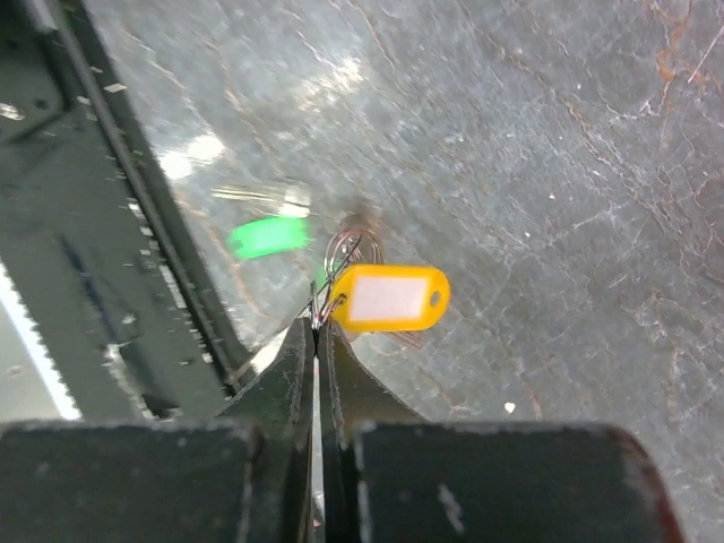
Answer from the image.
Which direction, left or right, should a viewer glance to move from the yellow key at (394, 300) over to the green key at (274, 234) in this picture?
Left.
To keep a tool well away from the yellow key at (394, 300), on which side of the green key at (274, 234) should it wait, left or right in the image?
Left.
